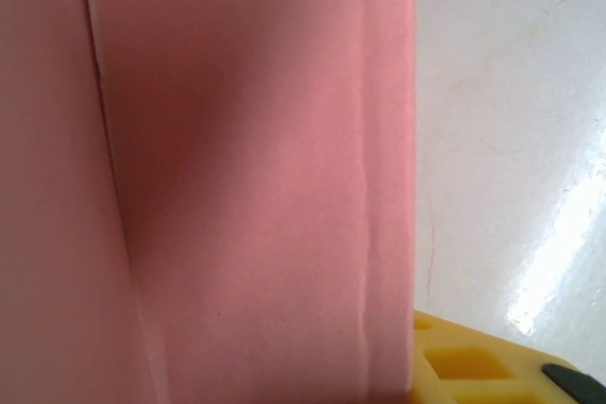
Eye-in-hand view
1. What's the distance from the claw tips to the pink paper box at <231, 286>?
About 4.4 cm.
